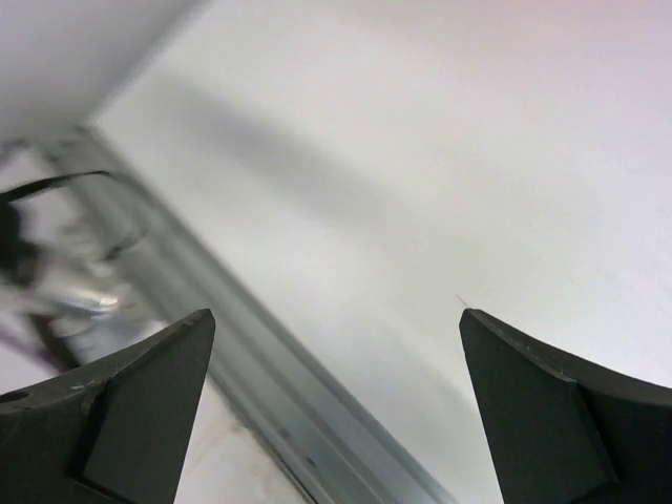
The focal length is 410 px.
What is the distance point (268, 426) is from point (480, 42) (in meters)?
0.423

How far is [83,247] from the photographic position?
466 millimetres

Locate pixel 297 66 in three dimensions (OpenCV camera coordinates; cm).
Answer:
(-5.1, -22.2, 48.6)

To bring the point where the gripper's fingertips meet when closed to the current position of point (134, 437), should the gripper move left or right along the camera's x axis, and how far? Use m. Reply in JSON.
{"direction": "left", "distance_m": 0.045}

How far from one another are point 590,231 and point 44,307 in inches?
19.71

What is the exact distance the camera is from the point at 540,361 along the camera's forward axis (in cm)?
9.3

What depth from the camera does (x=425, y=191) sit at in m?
0.377

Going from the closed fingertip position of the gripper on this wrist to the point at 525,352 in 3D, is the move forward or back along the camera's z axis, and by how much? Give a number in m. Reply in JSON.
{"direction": "back", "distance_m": 0.049}

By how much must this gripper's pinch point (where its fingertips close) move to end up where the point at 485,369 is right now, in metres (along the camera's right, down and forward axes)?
(0.046, 0.011, -0.024)

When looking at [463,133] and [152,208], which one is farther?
[152,208]

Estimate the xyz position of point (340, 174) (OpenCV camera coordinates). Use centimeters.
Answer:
(0.0, -8.0, 41.1)

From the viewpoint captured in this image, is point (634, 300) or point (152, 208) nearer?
point (634, 300)

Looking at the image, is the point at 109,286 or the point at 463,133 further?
the point at 109,286

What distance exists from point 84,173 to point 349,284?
0.407 meters

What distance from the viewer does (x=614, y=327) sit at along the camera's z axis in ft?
0.962

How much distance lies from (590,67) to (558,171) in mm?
112

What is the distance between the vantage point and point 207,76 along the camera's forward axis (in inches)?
20.88

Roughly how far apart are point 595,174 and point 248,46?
1.412ft

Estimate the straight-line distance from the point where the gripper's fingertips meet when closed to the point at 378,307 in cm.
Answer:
20.7

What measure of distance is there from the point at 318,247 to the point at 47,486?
32.7 cm

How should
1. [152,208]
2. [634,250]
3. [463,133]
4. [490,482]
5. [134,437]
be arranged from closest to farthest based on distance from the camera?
[134,437]
[490,482]
[634,250]
[463,133]
[152,208]

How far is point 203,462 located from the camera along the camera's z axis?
1.123 ft

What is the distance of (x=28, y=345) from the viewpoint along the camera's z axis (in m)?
0.441

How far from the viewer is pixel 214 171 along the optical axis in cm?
46.5

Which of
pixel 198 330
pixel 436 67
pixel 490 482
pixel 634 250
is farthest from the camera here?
pixel 436 67

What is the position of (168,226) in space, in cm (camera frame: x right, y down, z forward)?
(-19.3, -3.2, 46.0)

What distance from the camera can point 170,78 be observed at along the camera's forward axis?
21.72 inches
